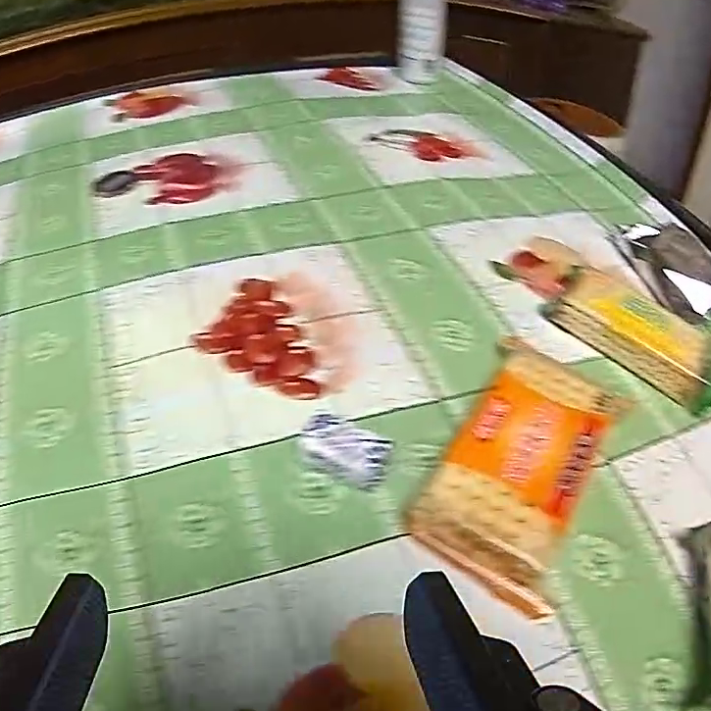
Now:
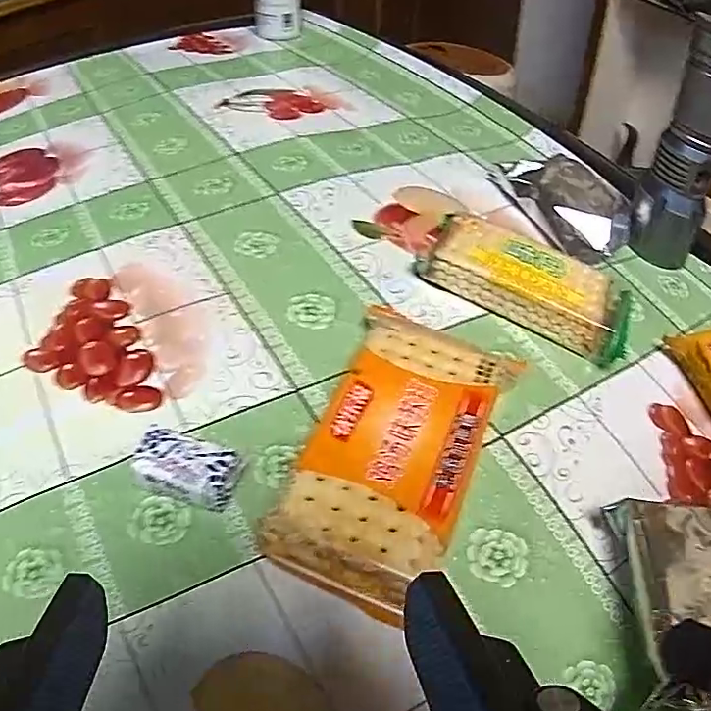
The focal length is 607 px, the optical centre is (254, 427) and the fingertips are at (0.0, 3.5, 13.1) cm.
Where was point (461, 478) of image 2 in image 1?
[577, 487]
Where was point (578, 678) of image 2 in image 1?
[654, 671]
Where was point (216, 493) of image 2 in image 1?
[372, 474]
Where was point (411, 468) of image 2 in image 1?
[539, 473]
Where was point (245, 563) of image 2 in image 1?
[390, 537]
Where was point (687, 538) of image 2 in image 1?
out of view
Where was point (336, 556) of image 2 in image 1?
[473, 537]
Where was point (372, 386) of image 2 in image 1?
[508, 401]
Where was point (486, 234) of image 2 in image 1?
[607, 287]
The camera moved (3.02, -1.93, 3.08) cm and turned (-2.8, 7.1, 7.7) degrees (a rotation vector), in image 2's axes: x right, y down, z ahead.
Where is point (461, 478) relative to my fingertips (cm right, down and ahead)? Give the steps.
Same point in image 1: (577, 487)
Lens distortion: significant, but it mostly cancels in the depth
Corrected for the turn = (577, 487) rotated by (2.8, -7.1, -7.7) degrees = (488, 418)
Parallax in y = 418 - 478 = -60 px
Pixels from centre = 418 - 427 = -9 px
Depth = (focal length * move down - pixels from centre * move ahead) / parallax = (607 * (-1.93) - (-9) * 3.08) / (-60) = (-1171.51 - (-27.72)) / (-60) = -1143.79 / (-60) = 19.1 cm
Right of the camera ~ 6.8 cm
Down from the camera ~ 1.7 cm
Offset = (right, down, depth) - fingertips = (6.8, 1.7, 19.1) - (0.0, 3.5, 13.1) = (6.8, -1.8, 6.0) cm
If I closed now, would that point be between the fingertips? no
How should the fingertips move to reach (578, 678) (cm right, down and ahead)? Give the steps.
Same point in image 1: (654, 671)
Lens distortion: significant, but it mostly cancels in the depth
Corrected for the turn = (654, 671) rotated by (2.8, -7.1, -7.7) degrees = (573, 576)
Parallax in y = 576 - 678 = -102 px
Pixels from centre = 576 - 427 = 149 px
Depth = (focal length * move down - pixels from centre * move ahead) / parallax = (607 * (-1.93) - 149 * 3.08) / (-102) = (-1171.51 - 458.92) / (-102) = -1630.43 / (-102) = 16.0 cm
Right of the camera ~ 10.2 cm
Down from the camera ~ 7.9 cm
Offset = (right, down, depth) - fingertips = (10.2, 7.9, 16.0) - (0.0, 3.5, 13.1) = (10.2, 4.4, 2.9) cm
If I closed now, would that point be between the fingertips? no
